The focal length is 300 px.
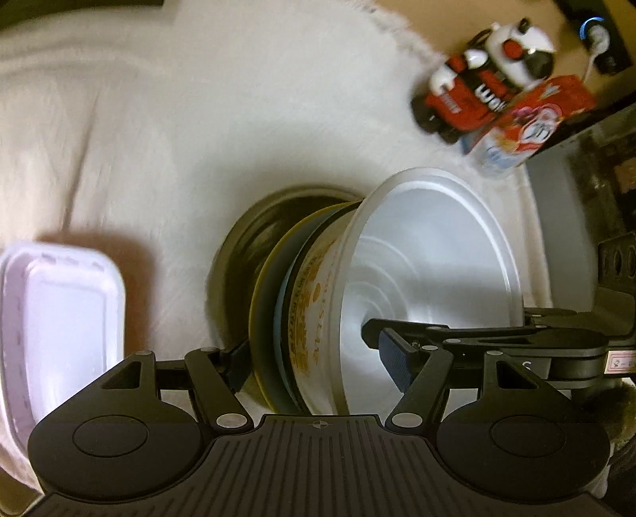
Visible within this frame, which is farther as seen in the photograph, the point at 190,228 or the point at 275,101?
the point at 275,101

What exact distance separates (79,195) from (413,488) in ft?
0.92

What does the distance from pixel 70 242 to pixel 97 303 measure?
0.06 m

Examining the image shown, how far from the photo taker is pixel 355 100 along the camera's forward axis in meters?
0.34

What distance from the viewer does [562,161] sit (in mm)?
397

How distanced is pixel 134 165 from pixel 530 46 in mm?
440

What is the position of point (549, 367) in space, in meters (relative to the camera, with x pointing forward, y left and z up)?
(0.094, -0.100, -0.046)

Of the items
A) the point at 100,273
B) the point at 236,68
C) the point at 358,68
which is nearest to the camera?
the point at 100,273

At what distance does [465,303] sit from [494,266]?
0.03 metres

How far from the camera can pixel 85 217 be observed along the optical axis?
190mm

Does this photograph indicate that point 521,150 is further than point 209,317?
Yes

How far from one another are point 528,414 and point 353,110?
1.195 feet

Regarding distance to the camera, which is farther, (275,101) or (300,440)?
(275,101)

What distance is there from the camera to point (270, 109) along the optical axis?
0.29 metres

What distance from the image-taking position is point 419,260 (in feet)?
0.58

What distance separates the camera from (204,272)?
0.23 m

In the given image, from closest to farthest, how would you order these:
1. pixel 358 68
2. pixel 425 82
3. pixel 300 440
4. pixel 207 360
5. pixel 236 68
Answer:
pixel 300 440 < pixel 207 360 < pixel 236 68 < pixel 358 68 < pixel 425 82

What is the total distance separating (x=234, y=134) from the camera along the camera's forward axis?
269 mm

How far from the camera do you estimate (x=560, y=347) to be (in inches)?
3.65

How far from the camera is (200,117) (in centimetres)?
25.4

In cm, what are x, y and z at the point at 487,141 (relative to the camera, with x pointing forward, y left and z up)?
(36.7, -24.9, 17.7)

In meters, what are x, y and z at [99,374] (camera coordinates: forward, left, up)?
(0.176, 0.174, -0.089)

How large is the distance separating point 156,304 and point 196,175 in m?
0.12
